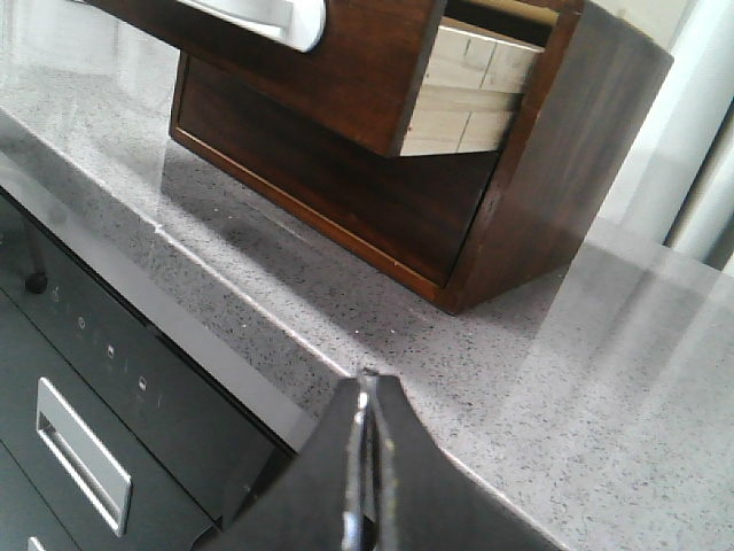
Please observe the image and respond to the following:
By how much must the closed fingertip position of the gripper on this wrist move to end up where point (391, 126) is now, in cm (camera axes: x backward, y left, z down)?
(-15.3, -0.9, -9.8)

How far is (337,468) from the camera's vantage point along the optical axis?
79 millimetres

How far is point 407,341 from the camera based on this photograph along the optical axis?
0.34 meters

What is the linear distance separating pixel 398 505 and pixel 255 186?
0.45 metres

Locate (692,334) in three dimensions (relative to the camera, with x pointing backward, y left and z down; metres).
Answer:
(-0.500, -0.283, 0.063)

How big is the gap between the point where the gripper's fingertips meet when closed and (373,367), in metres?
0.20

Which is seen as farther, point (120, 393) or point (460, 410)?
point (120, 393)

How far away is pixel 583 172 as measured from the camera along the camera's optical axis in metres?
0.46

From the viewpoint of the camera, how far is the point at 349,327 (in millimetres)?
341

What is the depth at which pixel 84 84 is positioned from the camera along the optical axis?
634mm

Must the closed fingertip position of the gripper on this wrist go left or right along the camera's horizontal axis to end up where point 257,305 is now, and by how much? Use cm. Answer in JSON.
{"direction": "left", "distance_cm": 6.9}

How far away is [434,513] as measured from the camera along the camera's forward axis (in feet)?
0.22

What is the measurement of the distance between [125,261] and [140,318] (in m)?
0.05

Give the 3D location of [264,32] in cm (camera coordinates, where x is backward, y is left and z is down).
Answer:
(-29.6, 5.6, -12.1)

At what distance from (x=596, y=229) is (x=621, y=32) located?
40.6 cm

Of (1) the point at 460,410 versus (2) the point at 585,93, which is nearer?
(1) the point at 460,410

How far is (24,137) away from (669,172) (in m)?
0.74

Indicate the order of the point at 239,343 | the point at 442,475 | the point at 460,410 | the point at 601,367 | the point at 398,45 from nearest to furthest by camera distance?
the point at 442,475
the point at 398,45
the point at 460,410
the point at 239,343
the point at 601,367

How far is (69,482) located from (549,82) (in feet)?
1.97

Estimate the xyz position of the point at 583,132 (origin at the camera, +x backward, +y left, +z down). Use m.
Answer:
(-0.408, -0.153, -0.095)

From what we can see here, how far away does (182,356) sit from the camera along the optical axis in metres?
0.41

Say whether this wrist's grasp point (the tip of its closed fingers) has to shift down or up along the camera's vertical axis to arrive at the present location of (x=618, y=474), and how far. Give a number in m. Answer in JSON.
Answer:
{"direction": "down", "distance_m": 0.076}

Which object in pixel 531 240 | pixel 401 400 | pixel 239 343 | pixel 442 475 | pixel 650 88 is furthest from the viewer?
pixel 650 88

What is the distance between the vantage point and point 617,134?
47.5 centimetres

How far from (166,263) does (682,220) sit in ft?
2.21

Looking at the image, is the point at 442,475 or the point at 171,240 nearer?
the point at 442,475

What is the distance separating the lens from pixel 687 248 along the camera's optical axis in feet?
2.51
